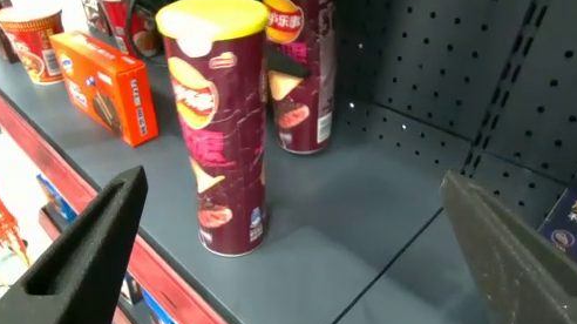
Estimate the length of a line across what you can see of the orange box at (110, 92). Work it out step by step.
Actual size ≈ 14.5 cm
Edge pixels: (93, 38), (127, 143)
Size in the image = √((127 - 93)² + (143 - 38)²) = 110 px
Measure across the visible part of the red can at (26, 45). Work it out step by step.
Actual size ≈ 9.5 cm
Edge pixels: (26, 70), (28, 9)
Size in the image = √((28 - 26)² + (70 - 9)²) = 61 px
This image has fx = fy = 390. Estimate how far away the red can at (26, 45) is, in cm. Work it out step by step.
Depth = focal length × actual size / size in the image = 390 × 9.5 / 61 = 60.7 cm
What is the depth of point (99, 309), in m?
0.087
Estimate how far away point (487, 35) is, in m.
0.338
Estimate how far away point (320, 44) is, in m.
0.368
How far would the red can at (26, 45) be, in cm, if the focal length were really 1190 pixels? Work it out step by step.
Depth = focal length × actual size / size in the image = 1190 × 9.5 / 61 = 185.3 cm
